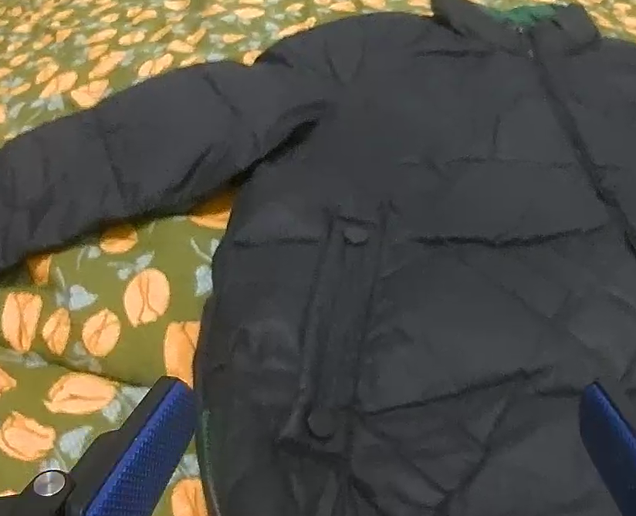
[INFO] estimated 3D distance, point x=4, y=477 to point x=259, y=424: 13.7 centimetres
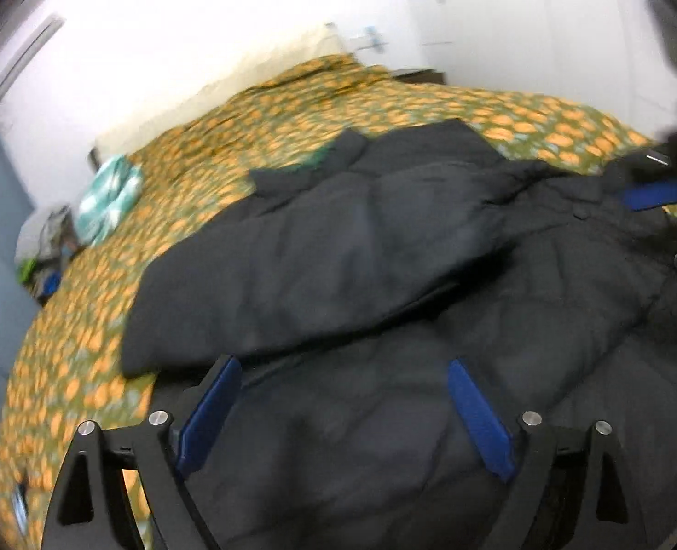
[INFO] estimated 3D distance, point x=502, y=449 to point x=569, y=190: 28.5 centimetres
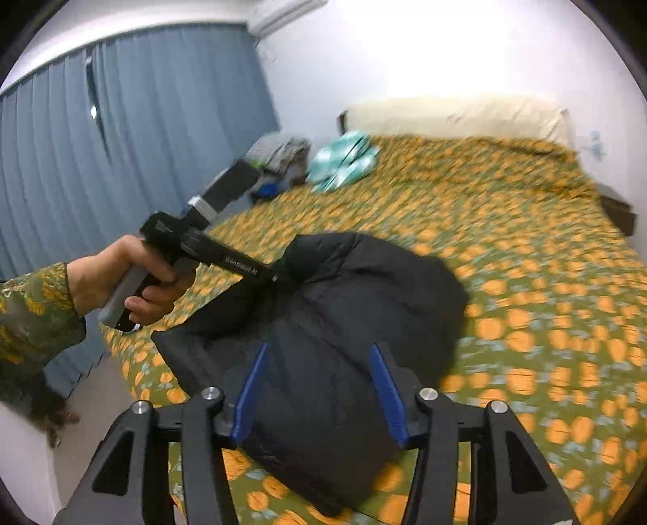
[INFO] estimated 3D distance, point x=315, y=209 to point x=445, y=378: 88.1 centimetres
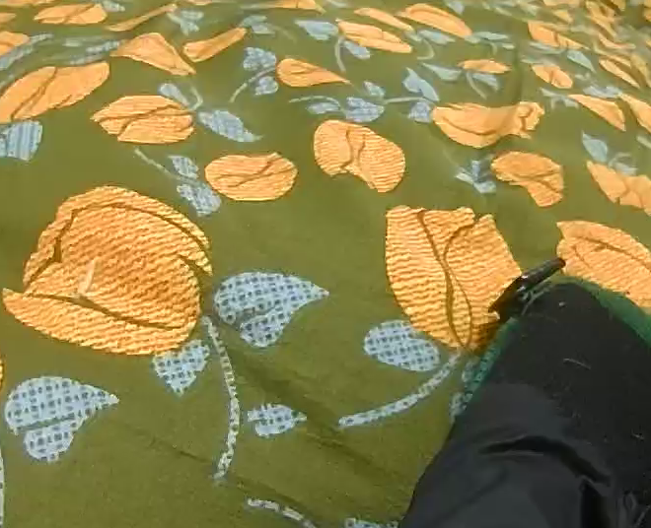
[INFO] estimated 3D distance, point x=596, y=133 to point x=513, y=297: 16.1 centimetres
